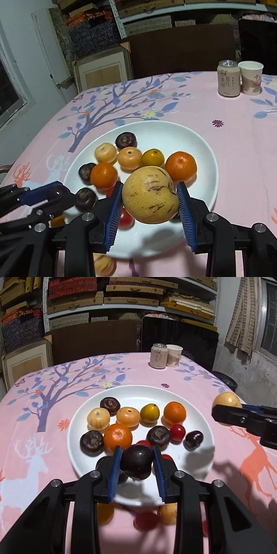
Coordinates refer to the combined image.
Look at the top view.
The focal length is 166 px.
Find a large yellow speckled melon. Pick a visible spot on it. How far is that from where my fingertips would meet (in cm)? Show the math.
Where the fingertips would meet: pixel (152, 189), depth ~ 12.9 cm
Large yellow speckled melon: pixel (150, 199), depth ~ 9.6 cm
Forward = object depth - fingertip depth = 9.6 - 12.9 = -3.3 cm
Right of the fingertips ~ -0.1 cm
Down from the fingertips ~ -0.3 cm
Straight-line distance = sqrt(forward**2 + right**2 + down**2) = sqrt((-3.3)**2 + (-0.1)**2 + (-0.3)**2) = 3.3 cm
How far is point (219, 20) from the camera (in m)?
0.90
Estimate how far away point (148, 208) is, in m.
0.10
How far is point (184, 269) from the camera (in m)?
0.15
